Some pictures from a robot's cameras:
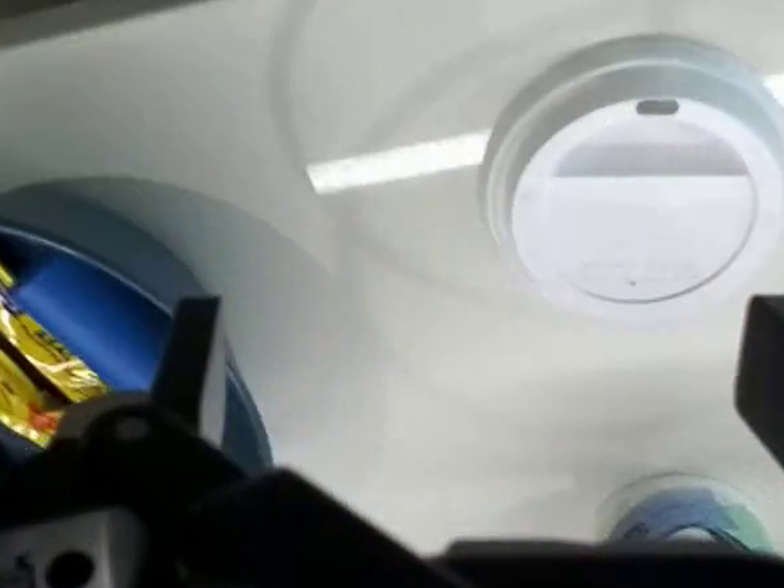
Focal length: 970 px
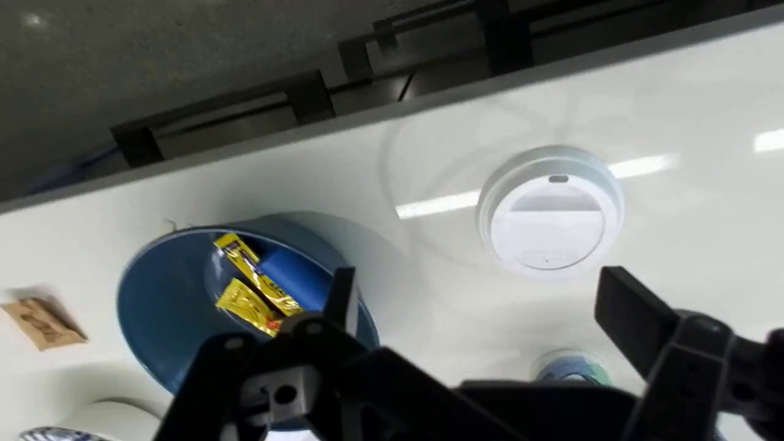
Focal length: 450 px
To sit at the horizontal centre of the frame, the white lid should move left.
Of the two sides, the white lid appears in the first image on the right.
